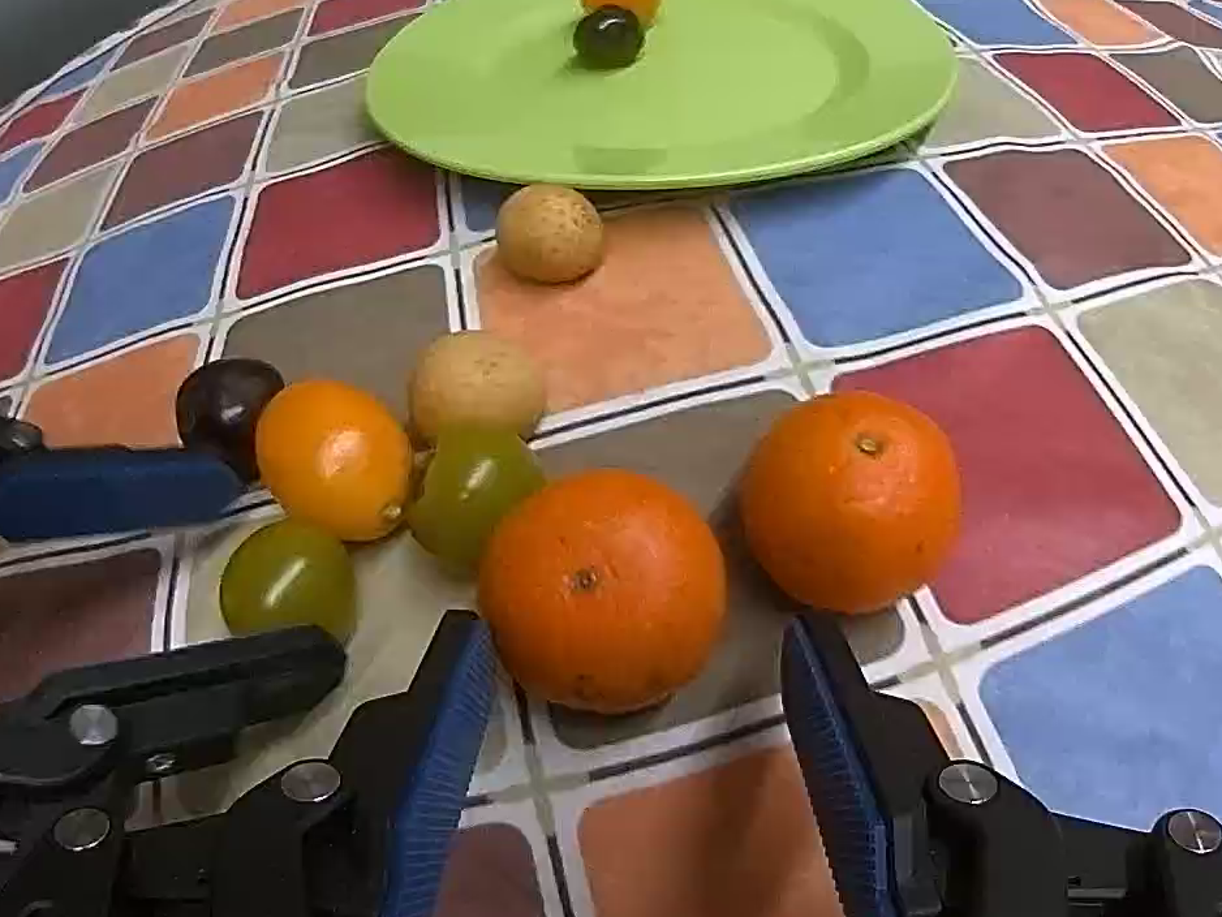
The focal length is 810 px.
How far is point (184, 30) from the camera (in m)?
0.429
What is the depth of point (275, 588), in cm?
13.1
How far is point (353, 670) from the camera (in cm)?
14.3
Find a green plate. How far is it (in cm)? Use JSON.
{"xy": [773, 65], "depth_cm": 28.5}
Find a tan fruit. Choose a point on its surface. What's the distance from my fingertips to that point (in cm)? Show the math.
Where the fingertips would meet: at (644, 634), depth ≈ 12.9 cm
Tan fruit: at (469, 377), depth ≈ 16.0 cm
Forward = object depth - fingertip depth = 16.0 - 12.9 = 3.1 cm
Right of the fingertips ≈ -3.5 cm
Down from the fingertips ≈ -4.4 cm
Total distance = sqrt(forward^2 + right^2 + down^2) = sqrt(3.1^2 + (-3.5)^2 + (-4.4)^2) = 6.4 cm
